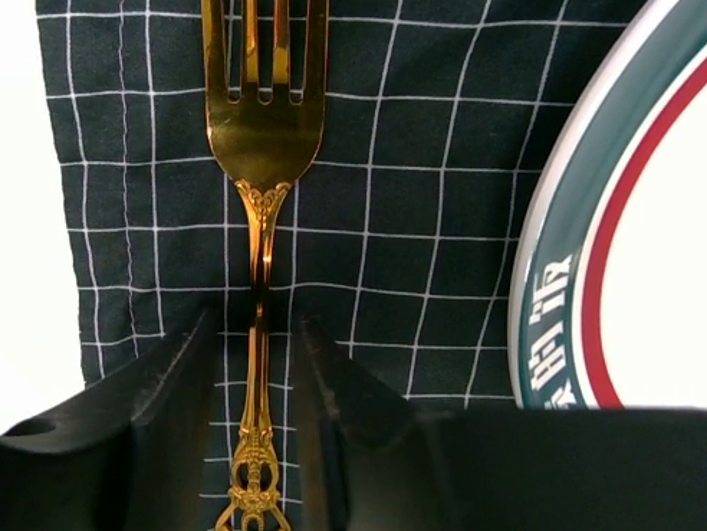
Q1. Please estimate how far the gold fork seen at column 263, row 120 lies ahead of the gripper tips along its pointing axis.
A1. 2 cm

